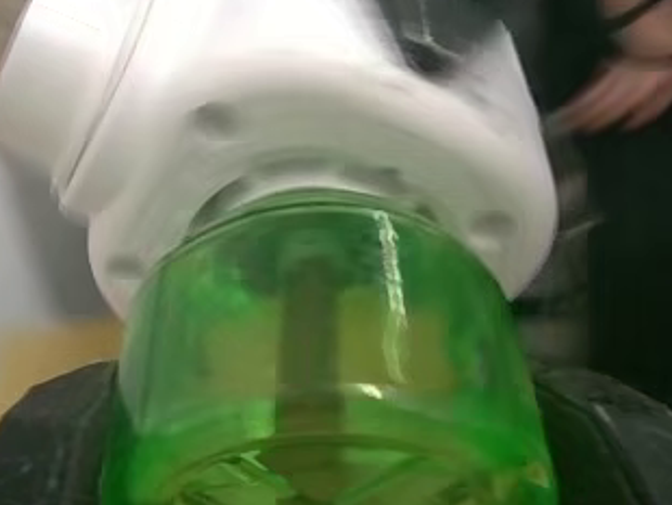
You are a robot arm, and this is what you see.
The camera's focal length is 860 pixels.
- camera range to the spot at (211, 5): 4 in
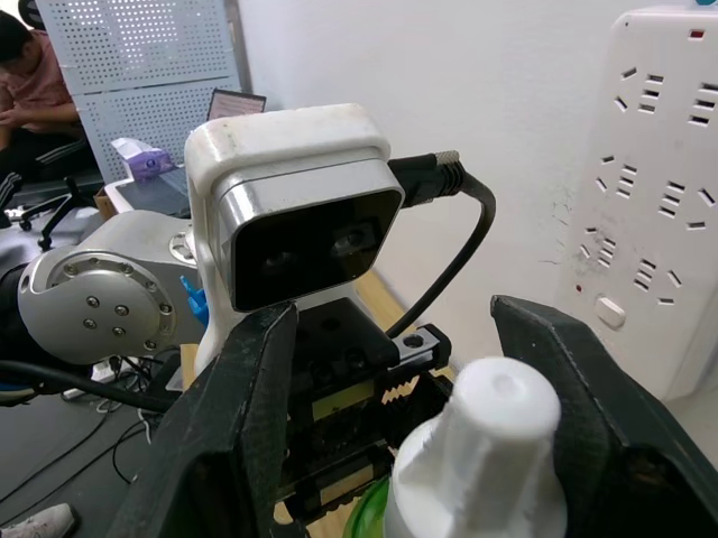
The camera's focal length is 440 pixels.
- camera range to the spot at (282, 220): 4 in
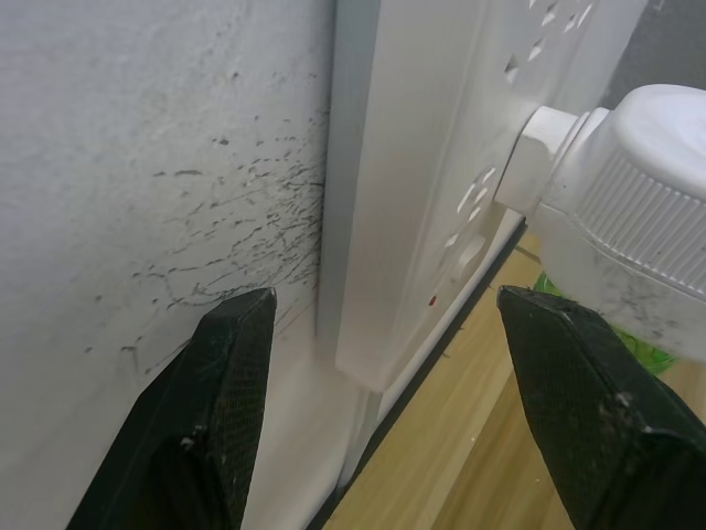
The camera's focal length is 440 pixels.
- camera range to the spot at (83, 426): 3 in
